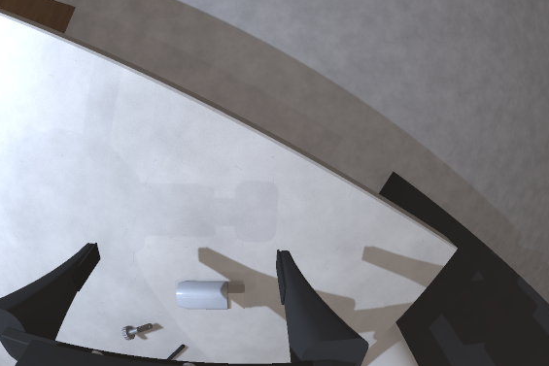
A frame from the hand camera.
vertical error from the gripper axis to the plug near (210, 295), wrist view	down by 64 millimeters
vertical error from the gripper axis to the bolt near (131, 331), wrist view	down by 127 millimeters
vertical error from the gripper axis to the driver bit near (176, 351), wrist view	down by 160 millimeters
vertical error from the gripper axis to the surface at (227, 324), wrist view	down by 118 millimeters
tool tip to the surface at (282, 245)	92 millimeters
